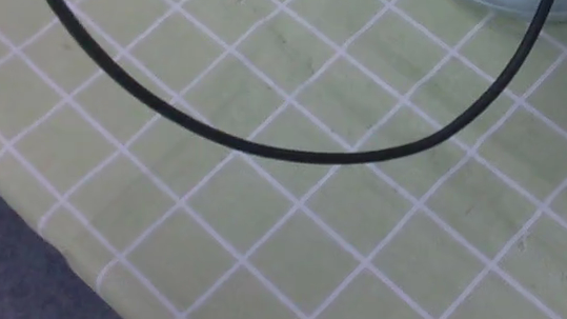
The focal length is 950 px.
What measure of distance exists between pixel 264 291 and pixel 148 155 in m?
0.103

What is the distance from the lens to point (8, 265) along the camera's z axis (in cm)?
143.4

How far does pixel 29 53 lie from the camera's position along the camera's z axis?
57.2 centimetres

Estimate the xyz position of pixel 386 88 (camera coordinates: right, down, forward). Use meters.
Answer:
(0.054, -0.038, 0.507)

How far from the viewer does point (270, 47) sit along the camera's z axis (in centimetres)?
53.5

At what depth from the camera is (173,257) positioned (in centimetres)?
49.3

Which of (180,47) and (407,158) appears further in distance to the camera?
(180,47)

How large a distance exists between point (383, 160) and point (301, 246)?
2.36 inches

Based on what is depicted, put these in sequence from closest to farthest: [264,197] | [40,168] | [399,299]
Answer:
[399,299]
[264,197]
[40,168]

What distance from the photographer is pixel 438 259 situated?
45.8 cm

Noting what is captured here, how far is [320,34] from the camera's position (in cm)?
53.2

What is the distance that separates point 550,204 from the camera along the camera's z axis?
1.495 ft

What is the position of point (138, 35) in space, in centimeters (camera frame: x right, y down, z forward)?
(-8.1, -7.0, 56.0)

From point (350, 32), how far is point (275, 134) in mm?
73

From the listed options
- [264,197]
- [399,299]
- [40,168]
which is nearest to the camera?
[399,299]

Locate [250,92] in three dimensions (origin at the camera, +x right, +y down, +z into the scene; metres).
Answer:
(-0.017, -0.037, 0.525)

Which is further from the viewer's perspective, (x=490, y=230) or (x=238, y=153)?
(x=238, y=153)

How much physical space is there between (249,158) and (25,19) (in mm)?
171

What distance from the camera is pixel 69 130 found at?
0.542m

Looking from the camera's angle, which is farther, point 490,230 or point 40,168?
point 40,168

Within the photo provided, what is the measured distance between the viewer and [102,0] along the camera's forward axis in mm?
577

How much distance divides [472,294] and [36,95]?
0.270 metres

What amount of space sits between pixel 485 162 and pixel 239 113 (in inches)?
5.36
